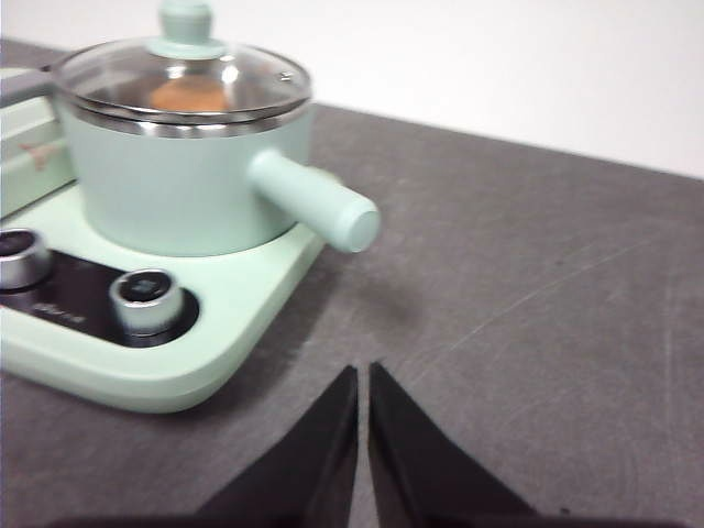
Which is closer to where the photo was taken from, the surface at (508, 507) or the small steamer @ (182, 182)?
surface at (508, 507)
What's the difference between how far the surface at (521, 162) is and how far the orange-brown potato @ (185, 96) is from the camera? In inches, please.
14.9
The surface at (22, 226) is how far from the camera? In inches, please.
12.7
